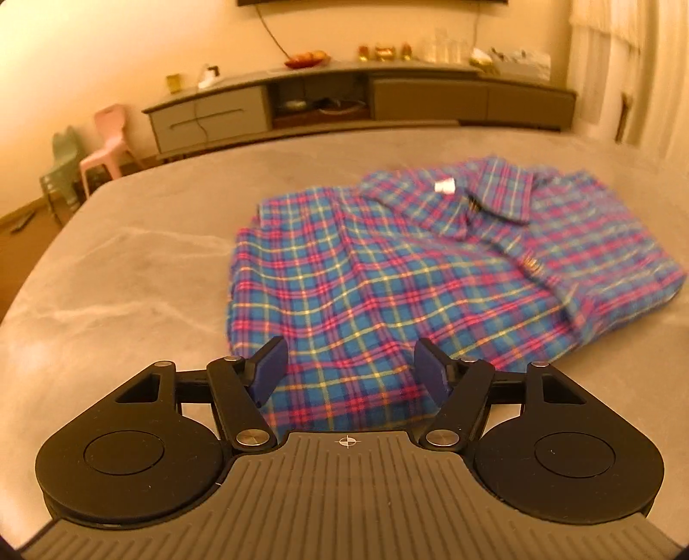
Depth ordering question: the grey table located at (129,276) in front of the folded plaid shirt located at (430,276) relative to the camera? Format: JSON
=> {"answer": false}
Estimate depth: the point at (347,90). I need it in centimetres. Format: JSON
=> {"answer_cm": 151.8}
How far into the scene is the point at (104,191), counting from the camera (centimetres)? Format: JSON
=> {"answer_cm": 42.6}
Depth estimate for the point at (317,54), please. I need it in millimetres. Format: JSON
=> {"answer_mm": 1383}
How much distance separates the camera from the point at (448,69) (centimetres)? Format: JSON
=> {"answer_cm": 130.8}
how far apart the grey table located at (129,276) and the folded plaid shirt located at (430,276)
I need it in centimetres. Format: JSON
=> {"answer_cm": 26.7}
